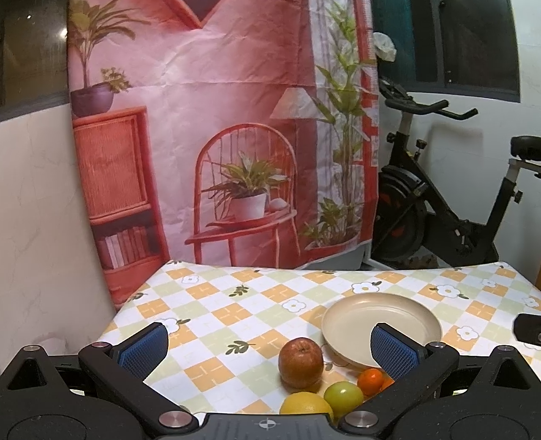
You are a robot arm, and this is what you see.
### How far from the camera would you say the spot at (145, 313) is?
a: 30 cm b: 55 cm c: 101 cm
b: 55 cm

### Say which is nearer to the lens: the spot at (325, 19) or the spot at (411, 185).
a: the spot at (325, 19) b: the spot at (411, 185)
a: the spot at (325, 19)

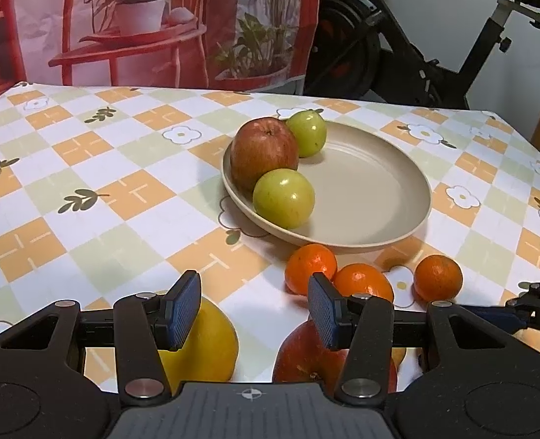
### How far from the camera would you say the spot at (358, 335) is?
a: 6 cm b: 13 cm c: 8 cm d: 4 cm
c: 8 cm

### Say which is nearer to the lens: the spot at (444, 324) or the spot at (368, 30).
a: the spot at (444, 324) b: the spot at (368, 30)
a: the spot at (444, 324)

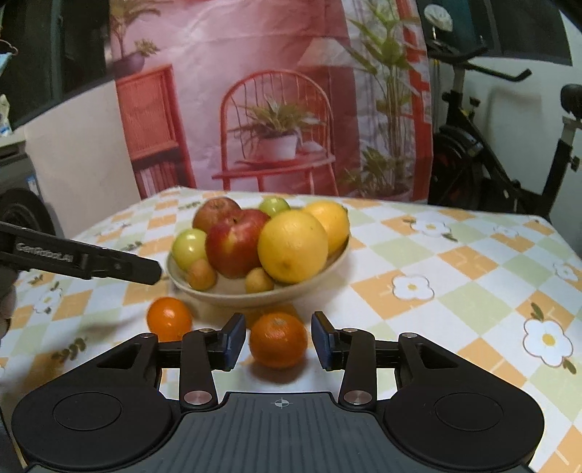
### How far from the camera would you say the spot at (328, 350) is?
a: 10 cm b: 14 cm c: 29 cm d: 20 cm
a: 10 cm

### Say which is nearer to the lens: the spot at (240, 260) or the spot at (191, 203).
a: the spot at (240, 260) b: the spot at (191, 203)
a: the spot at (240, 260)

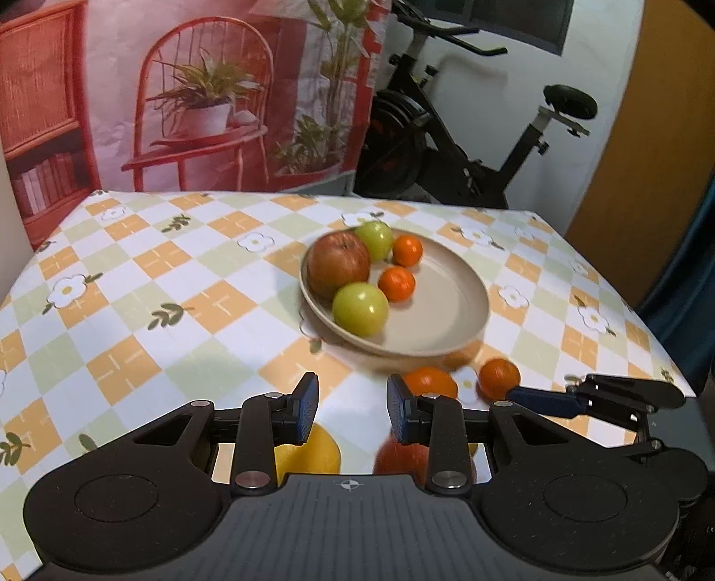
### How far from the camera would you say the spot at (287, 346) is?
a: 28 cm b: 16 cm
a: 28 cm

